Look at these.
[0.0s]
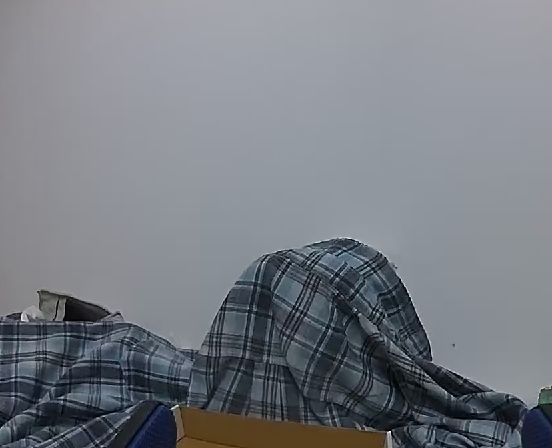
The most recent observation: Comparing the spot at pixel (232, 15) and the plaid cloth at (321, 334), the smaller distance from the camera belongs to the plaid cloth at (321, 334).
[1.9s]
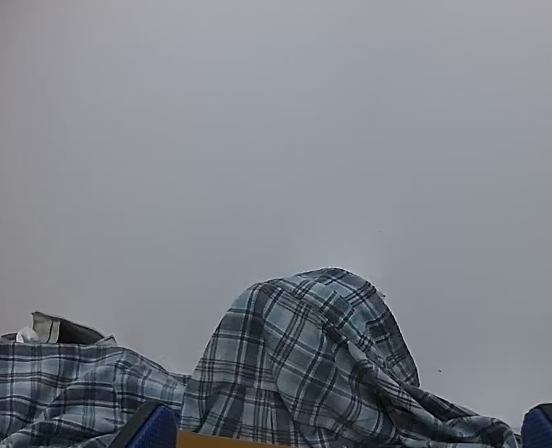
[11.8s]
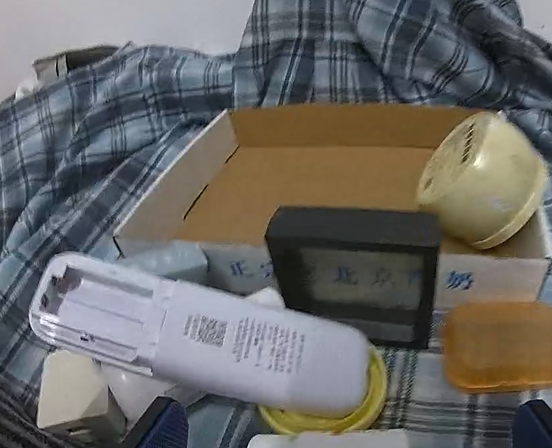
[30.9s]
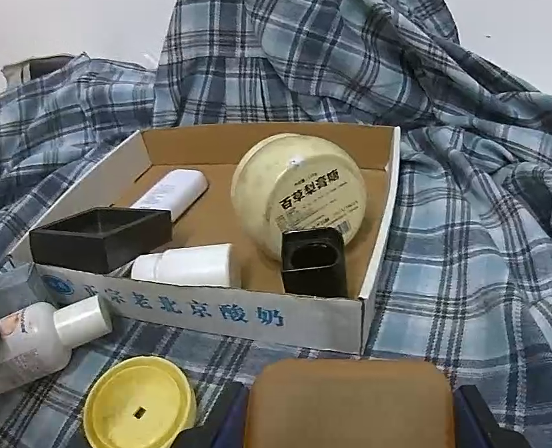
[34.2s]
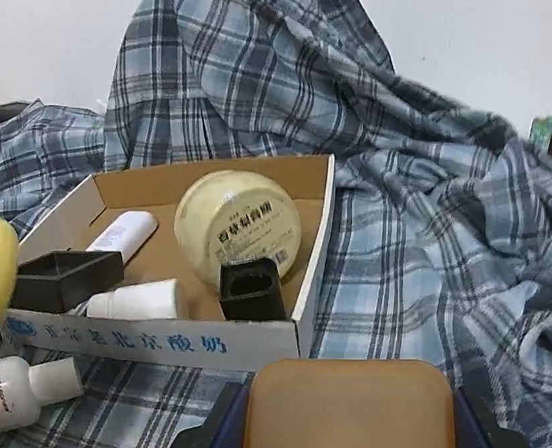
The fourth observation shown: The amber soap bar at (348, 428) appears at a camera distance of 10 centimetres.
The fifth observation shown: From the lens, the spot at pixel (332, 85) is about 36 centimetres away.
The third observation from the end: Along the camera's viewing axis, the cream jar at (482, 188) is 19 centimetres out.
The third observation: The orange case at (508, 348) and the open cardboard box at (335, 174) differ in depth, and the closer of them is the orange case.
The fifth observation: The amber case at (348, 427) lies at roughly 10 centimetres from the camera.
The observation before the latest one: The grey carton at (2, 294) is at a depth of 20 centimetres.
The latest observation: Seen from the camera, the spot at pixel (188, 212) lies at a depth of 23 centimetres.
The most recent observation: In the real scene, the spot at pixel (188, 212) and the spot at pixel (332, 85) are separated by 20 centimetres, point to point.
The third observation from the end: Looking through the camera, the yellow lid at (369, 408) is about 15 centimetres away.
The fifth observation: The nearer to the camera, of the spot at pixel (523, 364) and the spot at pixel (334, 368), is the spot at pixel (334, 368).
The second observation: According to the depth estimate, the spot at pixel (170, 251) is 69 centimetres from the camera.
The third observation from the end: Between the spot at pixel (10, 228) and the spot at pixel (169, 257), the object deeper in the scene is the spot at pixel (10, 228).
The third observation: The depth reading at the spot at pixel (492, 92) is 34 centimetres.
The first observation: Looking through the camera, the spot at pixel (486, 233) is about 53 centimetres away.
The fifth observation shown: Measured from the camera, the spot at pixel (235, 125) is 37 centimetres away.
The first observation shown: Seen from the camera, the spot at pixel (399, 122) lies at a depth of 58 centimetres.
